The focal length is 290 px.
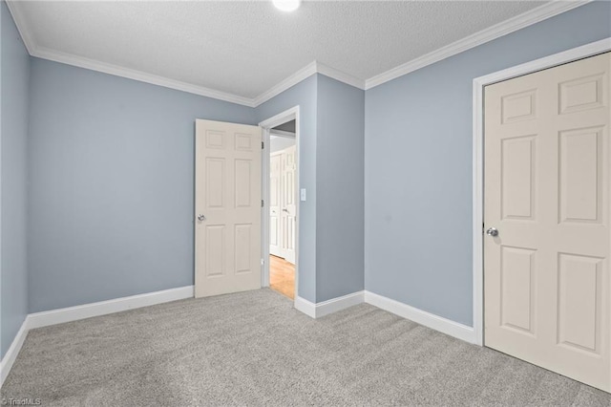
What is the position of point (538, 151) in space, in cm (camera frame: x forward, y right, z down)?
(203, 162, -36)

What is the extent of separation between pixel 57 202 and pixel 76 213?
0.18m

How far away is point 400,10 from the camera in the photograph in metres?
2.07

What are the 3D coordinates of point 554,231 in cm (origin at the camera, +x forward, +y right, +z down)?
(198, 168, 19)

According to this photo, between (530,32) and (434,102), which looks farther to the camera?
(434,102)

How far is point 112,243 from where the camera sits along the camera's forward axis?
117 inches

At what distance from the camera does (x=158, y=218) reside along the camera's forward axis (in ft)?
10.7

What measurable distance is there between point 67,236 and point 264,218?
204cm

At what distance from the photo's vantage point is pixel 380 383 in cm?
185

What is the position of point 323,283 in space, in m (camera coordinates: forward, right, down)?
(2.97, 0.18, 0.81)

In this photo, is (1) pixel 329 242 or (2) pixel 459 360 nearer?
(2) pixel 459 360

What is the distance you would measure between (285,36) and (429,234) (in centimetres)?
213

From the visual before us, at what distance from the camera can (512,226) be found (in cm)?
218

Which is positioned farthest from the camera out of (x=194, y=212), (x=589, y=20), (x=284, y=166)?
(x=284, y=166)

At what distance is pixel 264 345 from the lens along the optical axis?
2.32 meters

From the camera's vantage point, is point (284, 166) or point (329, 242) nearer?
point (329, 242)

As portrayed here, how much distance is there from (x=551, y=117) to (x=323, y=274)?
7.23 ft

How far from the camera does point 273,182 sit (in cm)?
596

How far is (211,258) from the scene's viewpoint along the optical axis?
3486 mm

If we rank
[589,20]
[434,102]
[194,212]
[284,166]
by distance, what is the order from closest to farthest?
[589,20]
[434,102]
[194,212]
[284,166]

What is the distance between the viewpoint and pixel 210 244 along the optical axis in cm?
348

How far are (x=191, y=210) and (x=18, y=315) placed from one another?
66.0 inches

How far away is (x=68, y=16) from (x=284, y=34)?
62.1 inches
